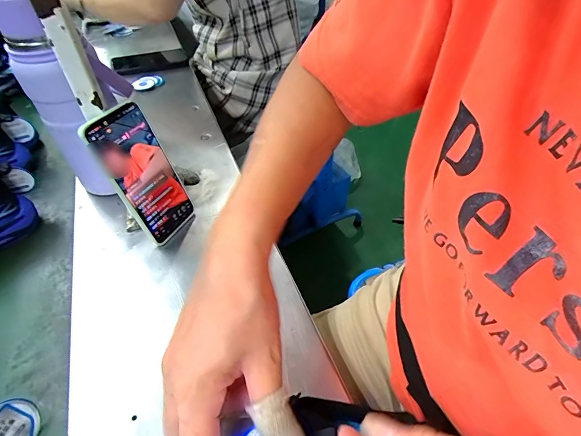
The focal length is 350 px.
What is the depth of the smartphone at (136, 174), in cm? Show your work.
Edge pixels: (103, 112), (179, 230)
True span across the line of sight ≈ 16.5 cm
Span in the image = √((179 - 103)² + (230 - 112)²) = 140 px
Depth = focal length × true span / span in the image = 350 × 16.5 / 140 = 41.2 cm
